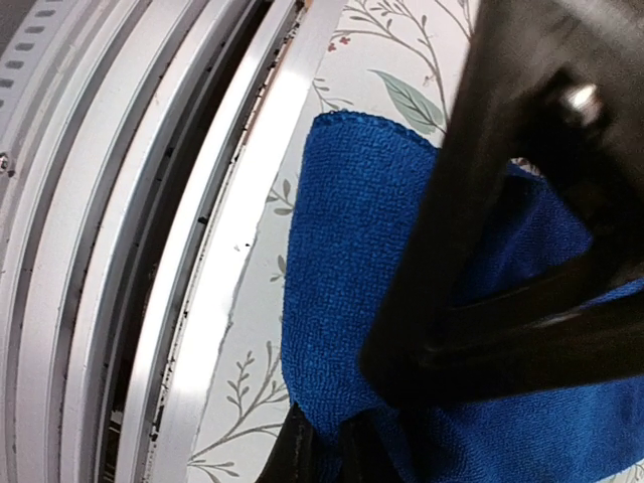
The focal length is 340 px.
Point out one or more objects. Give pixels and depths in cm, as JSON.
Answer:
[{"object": "blue towel", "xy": [342, 252], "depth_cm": 8.4}]

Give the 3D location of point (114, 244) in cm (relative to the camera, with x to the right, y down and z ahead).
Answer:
(-7.7, 0.2, 11.0)

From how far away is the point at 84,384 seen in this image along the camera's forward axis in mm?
105

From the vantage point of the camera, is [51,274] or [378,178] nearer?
[378,178]

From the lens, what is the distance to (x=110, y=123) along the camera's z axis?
11.3 centimetres

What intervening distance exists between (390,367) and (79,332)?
11.6 cm

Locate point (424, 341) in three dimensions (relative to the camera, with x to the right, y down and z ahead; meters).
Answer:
(0.020, 0.020, 0.064)

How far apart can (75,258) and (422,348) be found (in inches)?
4.91

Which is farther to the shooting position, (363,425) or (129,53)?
(129,53)

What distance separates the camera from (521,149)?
45 millimetres

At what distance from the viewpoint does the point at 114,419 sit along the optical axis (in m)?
0.121

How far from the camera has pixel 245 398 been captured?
0.109m

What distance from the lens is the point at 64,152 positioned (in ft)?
0.364

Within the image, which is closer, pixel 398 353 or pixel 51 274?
pixel 398 353

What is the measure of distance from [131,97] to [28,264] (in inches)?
3.23

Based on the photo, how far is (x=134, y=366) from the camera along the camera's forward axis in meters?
0.124

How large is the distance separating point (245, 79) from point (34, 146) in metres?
0.100

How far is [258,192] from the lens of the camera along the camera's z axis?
0.407 ft
